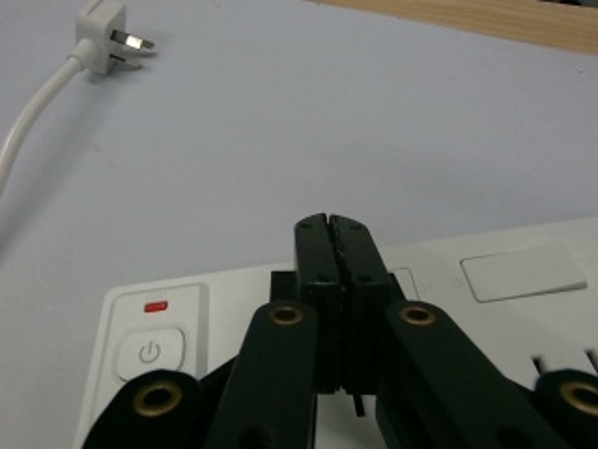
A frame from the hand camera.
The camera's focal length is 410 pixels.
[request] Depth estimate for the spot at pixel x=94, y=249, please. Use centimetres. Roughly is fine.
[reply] The camera is 16 centimetres from the spot at pixel x=94, y=249.
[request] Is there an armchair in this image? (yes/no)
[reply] No
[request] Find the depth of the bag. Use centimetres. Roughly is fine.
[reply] I can't find the bag in this picture.
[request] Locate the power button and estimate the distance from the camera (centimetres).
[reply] x=148, y=354, 11 centimetres
